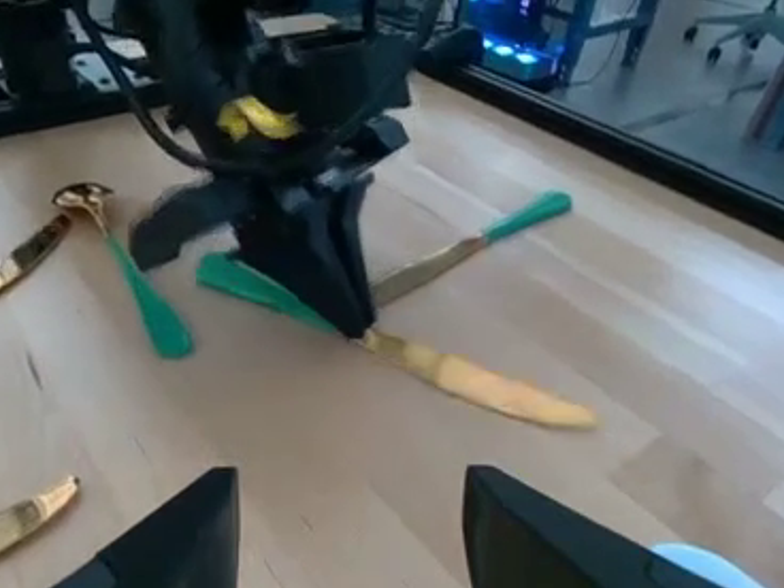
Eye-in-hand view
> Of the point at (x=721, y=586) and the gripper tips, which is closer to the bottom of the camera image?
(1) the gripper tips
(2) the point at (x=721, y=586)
(2) the point at (x=721, y=586)
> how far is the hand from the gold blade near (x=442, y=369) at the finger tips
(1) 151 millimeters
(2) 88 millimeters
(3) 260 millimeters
(3) 260 millimeters
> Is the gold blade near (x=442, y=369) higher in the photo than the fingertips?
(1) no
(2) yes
(2) yes
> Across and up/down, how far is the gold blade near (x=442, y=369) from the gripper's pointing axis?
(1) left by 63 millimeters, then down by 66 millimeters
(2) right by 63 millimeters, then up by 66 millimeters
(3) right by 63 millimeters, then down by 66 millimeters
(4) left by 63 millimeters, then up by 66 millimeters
(3) right by 63 millimeters, then down by 66 millimeters
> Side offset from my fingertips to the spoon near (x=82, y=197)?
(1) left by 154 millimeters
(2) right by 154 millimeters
(1) left by 154 millimeters
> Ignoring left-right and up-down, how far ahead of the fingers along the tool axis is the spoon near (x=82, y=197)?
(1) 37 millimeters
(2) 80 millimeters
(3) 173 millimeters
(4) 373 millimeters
(4) 373 millimeters
